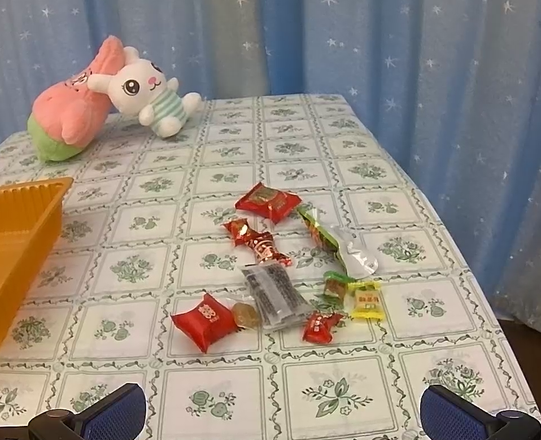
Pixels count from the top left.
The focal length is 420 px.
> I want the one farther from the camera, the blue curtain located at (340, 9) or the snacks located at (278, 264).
the blue curtain
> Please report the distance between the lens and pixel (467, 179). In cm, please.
97.7 centimeters
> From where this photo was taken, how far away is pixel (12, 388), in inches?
12.8 inches
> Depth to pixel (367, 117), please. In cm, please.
97.7 centimeters
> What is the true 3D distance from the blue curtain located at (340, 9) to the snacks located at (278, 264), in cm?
67.0 centimeters
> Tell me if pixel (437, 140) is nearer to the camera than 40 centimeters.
no
